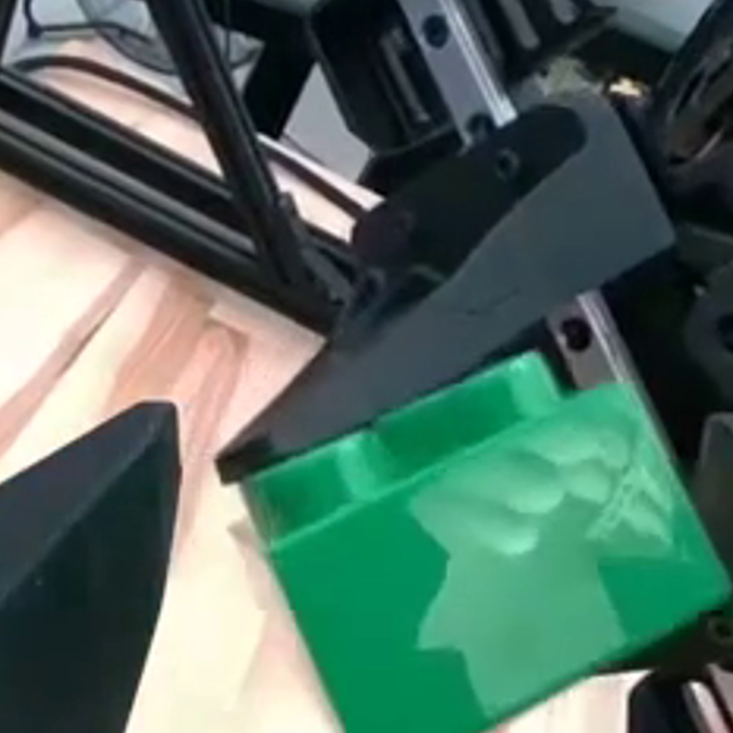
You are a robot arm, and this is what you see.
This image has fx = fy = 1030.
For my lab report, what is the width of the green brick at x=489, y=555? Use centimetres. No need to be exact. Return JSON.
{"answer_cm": 3}
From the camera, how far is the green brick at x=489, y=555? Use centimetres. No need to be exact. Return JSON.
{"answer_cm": 8}
